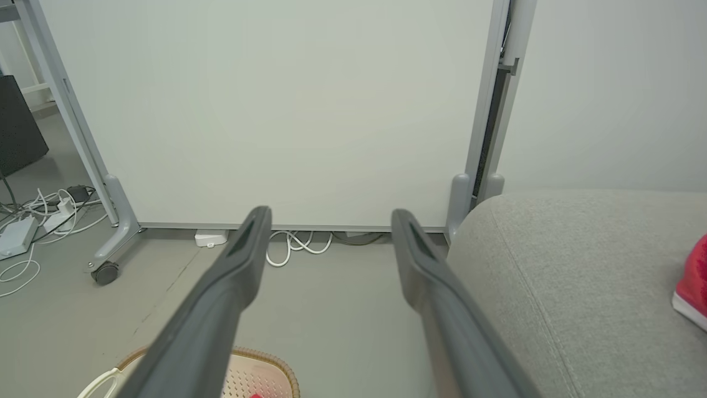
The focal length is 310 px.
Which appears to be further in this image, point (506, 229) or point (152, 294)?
point (152, 294)

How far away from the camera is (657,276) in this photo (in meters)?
0.29

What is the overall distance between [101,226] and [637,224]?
139.7 cm

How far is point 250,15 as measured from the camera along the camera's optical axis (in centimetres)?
59.9

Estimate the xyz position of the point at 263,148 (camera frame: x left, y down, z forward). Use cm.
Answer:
(22.7, -12.8, 74.9)

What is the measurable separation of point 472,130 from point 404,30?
263 mm

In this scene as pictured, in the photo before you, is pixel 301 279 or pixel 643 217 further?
pixel 301 279

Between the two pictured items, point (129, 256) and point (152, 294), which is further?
point (129, 256)

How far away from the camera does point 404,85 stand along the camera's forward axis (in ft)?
2.17

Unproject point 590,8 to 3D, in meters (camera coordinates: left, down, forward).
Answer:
(-0.443, -0.356, 0.569)

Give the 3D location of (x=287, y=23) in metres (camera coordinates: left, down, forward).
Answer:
(0.134, -0.356, 0.604)

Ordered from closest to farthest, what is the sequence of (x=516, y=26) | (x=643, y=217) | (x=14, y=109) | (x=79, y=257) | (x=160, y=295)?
(x=643, y=217)
(x=516, y=26)
(x=160, y=295)
(x=79, y=257)
(x=14, y=109)

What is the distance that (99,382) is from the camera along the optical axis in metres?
0.39

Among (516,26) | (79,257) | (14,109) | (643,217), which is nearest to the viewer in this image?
(643,217)

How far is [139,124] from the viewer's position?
0.73m

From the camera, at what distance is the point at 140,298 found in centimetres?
73.5

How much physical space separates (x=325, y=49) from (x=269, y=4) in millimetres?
138

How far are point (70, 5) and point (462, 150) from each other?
0.93 m

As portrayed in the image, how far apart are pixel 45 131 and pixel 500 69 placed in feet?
9.61

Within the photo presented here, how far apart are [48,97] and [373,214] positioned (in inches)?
111.17

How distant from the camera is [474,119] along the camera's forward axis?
69.3cm

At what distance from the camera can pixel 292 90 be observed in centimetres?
67.3

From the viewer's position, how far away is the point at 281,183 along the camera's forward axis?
79.9 centimetres
